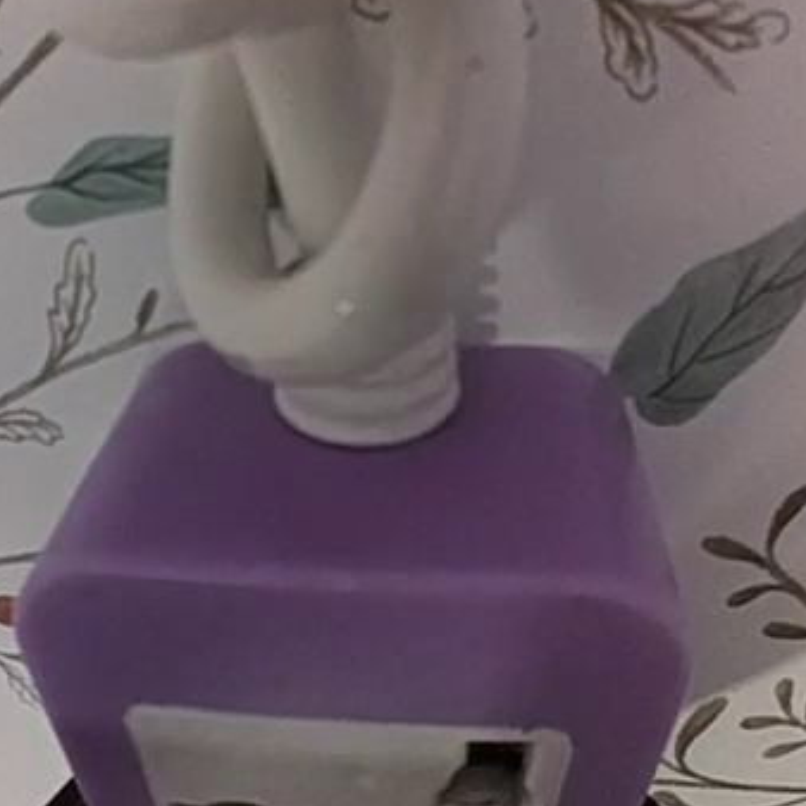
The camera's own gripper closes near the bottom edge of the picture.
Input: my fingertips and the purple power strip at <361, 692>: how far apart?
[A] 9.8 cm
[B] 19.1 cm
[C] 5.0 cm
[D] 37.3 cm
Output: [C]
